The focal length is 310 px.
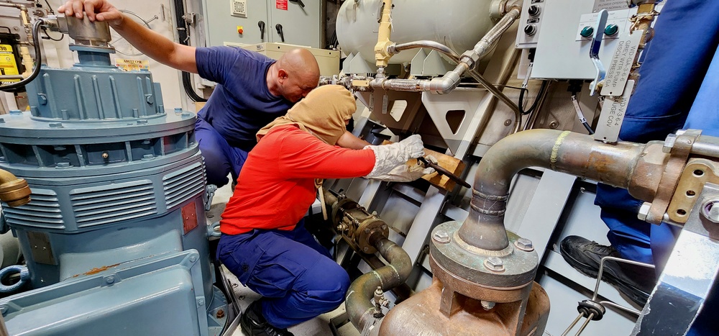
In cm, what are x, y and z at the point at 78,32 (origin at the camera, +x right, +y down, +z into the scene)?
(-77, -37, 86)

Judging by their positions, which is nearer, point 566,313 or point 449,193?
point 566,313

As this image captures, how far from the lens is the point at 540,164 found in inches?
23.0

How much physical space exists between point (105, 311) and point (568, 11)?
139 cm

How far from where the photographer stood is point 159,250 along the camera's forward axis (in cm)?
91

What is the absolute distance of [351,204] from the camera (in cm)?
165

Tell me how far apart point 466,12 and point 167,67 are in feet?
11.7

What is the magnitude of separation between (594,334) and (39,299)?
4.92 feet

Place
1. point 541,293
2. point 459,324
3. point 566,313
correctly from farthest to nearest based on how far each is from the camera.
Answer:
point 566,313, point 541,293, point 459,324

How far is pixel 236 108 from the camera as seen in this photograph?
6.01 feet

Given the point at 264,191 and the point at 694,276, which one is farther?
the point at 264,191

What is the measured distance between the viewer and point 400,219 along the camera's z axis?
1.70 meters

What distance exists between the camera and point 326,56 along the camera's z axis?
8.95 ft

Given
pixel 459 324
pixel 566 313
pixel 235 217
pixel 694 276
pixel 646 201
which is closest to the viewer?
pixel 694 276

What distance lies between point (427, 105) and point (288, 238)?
0.88 meters

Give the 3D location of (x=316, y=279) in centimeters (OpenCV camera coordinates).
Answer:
(-16, 42, 117)

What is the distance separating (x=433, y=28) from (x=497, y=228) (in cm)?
104

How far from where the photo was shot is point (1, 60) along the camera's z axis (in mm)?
2459

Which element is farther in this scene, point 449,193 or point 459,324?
point 449,193

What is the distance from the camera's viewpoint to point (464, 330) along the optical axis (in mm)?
603

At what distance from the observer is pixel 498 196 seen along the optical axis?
0.62 meters

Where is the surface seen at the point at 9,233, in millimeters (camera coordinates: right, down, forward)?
(-1324, 248, 1186)

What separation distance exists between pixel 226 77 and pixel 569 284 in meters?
1.82
